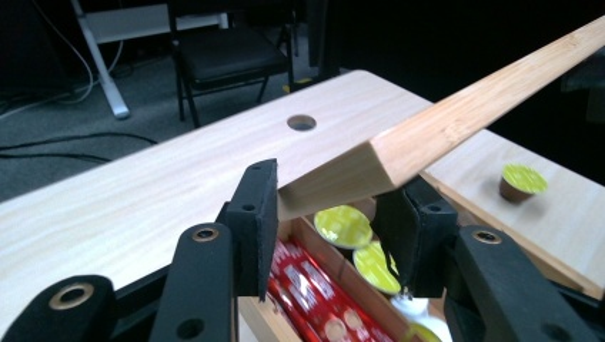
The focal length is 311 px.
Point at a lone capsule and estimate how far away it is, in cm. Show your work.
Position in the image: (522, 180)
Edge pixels: (523, 164), (523, 201)
Size in the image = 201 - 164 = 37 px
True size: about 5.1 cm
Distance = focal length * true size / size in the image = 311 * 5.1 / 37 = 42.9 cm
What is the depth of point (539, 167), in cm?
47.1
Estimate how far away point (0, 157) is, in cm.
130.7
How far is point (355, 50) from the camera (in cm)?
149.4
